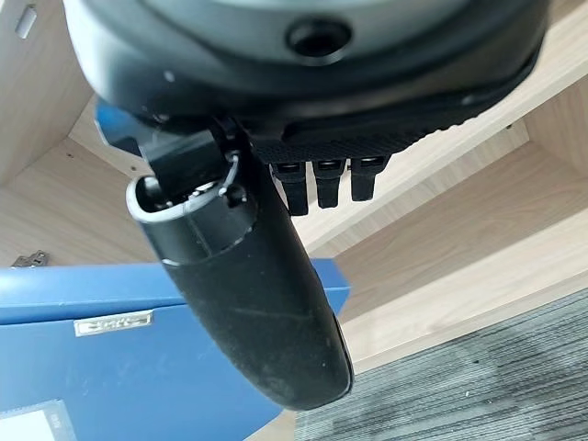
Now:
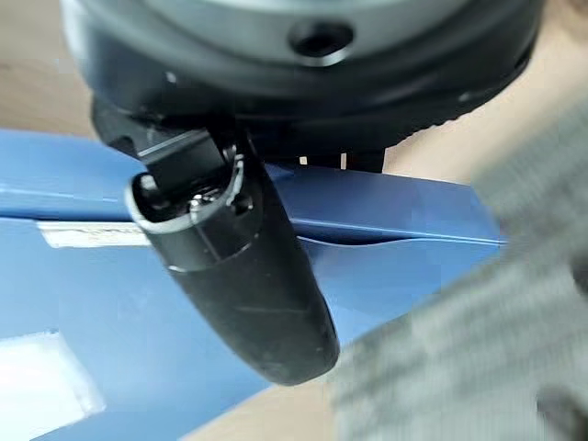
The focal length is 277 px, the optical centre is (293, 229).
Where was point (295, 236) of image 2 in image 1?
on the gripper
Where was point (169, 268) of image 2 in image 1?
on the gripper
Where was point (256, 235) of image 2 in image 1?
on the gripper
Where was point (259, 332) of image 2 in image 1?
on the gripper
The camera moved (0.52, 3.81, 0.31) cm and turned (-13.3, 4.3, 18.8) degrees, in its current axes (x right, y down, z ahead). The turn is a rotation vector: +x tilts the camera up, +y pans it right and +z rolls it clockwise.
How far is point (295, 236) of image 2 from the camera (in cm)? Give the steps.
Match in image 1: it moves with the camera, so can't triangulate
Depth ~ 8.0 cm
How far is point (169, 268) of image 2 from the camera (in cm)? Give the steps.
Match in image 1: it moves with the camera, so can't triangulate
Depth ~ 7.3 cm
